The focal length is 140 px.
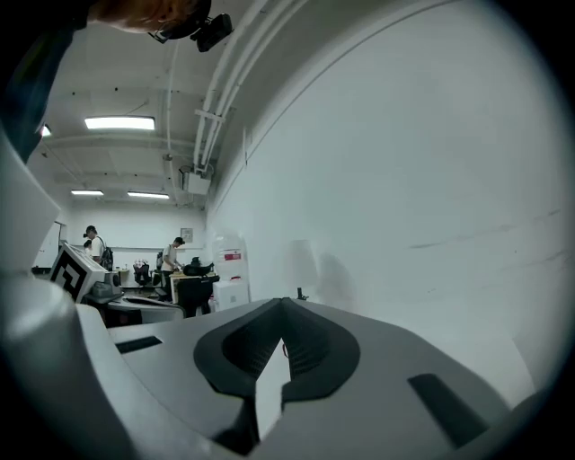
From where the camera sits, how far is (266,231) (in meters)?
1.004

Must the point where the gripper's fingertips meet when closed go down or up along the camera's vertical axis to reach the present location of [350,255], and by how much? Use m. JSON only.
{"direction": "down", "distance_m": 0.048}

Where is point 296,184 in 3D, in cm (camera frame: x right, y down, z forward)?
(5.5, -25.9, 76.2)

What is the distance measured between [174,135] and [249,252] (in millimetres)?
2997

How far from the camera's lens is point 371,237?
16.96 inches

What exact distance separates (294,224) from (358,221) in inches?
14.36

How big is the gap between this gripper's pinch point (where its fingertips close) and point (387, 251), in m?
0.438

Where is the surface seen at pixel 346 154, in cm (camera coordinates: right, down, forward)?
(25.6, -31.8, 51.1)

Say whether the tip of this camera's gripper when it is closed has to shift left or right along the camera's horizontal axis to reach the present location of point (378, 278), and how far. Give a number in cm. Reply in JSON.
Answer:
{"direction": "right", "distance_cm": 32.2}

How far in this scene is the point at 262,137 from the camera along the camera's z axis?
3.811 ft

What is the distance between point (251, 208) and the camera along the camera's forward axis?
49.47 inches

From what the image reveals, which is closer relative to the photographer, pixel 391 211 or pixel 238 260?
pixel 391 211

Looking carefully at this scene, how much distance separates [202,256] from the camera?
4.277 m

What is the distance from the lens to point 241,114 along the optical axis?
6.201ft

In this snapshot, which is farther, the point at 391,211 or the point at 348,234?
the point at 348,234

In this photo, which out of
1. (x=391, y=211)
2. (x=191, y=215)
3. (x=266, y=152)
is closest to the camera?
(x=391, y=211)

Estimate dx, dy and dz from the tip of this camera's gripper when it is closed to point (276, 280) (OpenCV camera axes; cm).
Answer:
(-6.1, 29.1, 76.9)

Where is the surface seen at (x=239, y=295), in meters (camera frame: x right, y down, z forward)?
(-0.430, 0.603, 1.140)

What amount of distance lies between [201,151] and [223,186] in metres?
0.734

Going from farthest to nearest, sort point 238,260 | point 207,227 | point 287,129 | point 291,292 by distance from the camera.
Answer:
1. point 207,227
2. point 238,260
3. point 287,129
4. point 291,292

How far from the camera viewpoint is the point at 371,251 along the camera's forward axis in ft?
1.402

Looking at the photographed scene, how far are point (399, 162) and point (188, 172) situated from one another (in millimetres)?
3405

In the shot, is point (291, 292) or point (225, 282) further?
point (225, 282)

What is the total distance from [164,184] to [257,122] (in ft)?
11.956

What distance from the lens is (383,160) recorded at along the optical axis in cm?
39.3

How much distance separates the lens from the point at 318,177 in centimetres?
63.2

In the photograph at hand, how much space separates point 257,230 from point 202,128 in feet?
5.424
